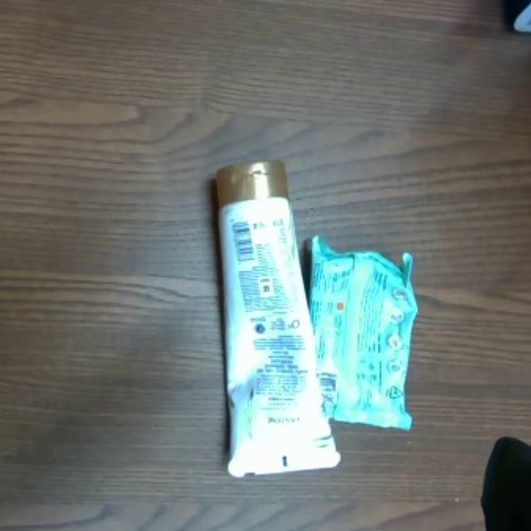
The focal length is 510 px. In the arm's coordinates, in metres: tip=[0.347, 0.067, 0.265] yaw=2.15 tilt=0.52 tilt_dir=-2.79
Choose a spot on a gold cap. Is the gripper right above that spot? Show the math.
Gold cap: pixel (256, 180)
Spot straight below the gripper: (154, 350)
Error right in the picture ≈ 0.062 m
Error up in the picture ≈ 0.113 m
Picture right, in the arm's axes = (cos(yaw), sin(yaw)) = (cos(2.15), sin(2.15)) = (-0.547, 0.837)
Picture up, in the arm's axes = (-sin(yaw), cos(yaw)) = (-0.837, -0.547)
Move = error right × picture right + error up × picture up = 0.062 × (-0.547, 0.837) + 0.113 × (-0.837, -0.547) = (-0.128, -0.010) m
New position = tip + move = (0.347, 0.067) + (-0.128, -0.010) = (0.219, 0.057) m
Distance to move = √((-0.128)² + (-0.010)²) = 0.128 m
Lined up (within 0.02 m)? 0.128 ≥ 0.02, so no
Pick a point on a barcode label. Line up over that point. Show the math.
Barcode label: pixel (241, 229)
Spot straight below the gripper: (154, 350)
Error right in the picture ≈ 0.053 m
Error up in the picture ≈ 0.081 m
Picture right, in the arm's axes = (cos(yaw), sin(yaw)) = (cos(2.15), sin(2.15)) = (-0.547, 0.837)
Picture up, in the arm's axes = (-sin(yaw), cos(yaw)) = (-0.837, -0.547)
Move = error right × picture right + error up × picture up = 0.053 × (-0.547, 0.837) + 0.081 × (-0.837, -0.547) = (-0.097, 0.000) m
New position = tip + move = (0.347, 0.067) + (-0.097, 0.000) = (0.250, 0.067) m
Distance to move = √((-0.097)² + 0.000²) = 0.097 m
Lined up before the move (within 0.02 m)? 0.097 ≥ 0.02, so no
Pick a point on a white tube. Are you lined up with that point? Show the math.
White tube: pixel (279, 430)
Spot straight below the gripper: (154, 350)
Error right in the picture ≈ 0.081 m
Error up in the picture ≈ -0.051 m
Picture right, in the arm's axes = (cos(yaw), sin(yaw)) = (cos(2.15), sin(2.15)) = (-0.547, 0.837)
Picture up, in the arm's axes = (-sin(yaw), cos(yaw)) = (-0.837, -0.547)
Move = error right × picture right + error up × picture up = 0.081 × (-0.547, 0.837) + (-0.051) × (-0.837, -0.547) = (-0.002, 0.096) m
New position = tip + move = (0.347, 0.067) + (-0.002, 0.096) = (0.345, 0.163) m
Distance to move = √((-0.002)² + 0.096²) = 0.096 m
Lined up (within 0.02 m)? 0.096 ≥ 0.02, so no
